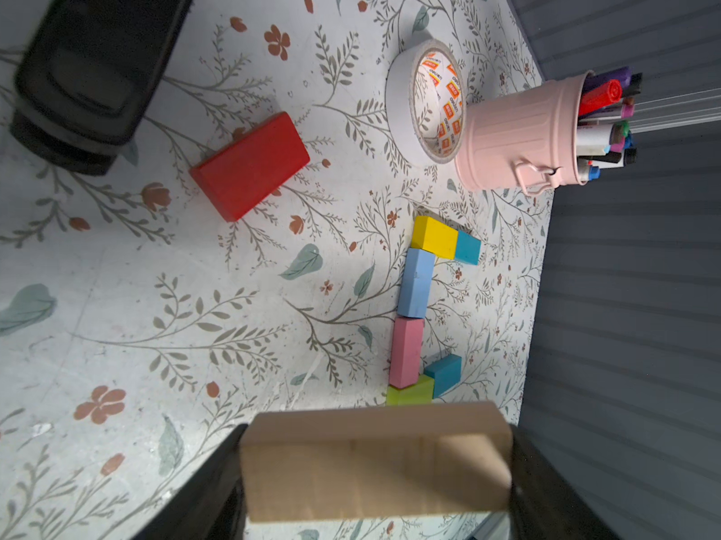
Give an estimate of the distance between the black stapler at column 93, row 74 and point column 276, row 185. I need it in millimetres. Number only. 85
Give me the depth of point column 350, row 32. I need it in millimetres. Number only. 216
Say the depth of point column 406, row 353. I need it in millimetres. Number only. 279
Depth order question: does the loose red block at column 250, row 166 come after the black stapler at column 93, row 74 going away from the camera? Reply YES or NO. YES
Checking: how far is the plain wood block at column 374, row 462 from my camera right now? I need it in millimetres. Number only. 79
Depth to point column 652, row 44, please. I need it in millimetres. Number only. 423
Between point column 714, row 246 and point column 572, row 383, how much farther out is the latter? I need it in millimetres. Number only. 114
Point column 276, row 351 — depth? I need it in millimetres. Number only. 202
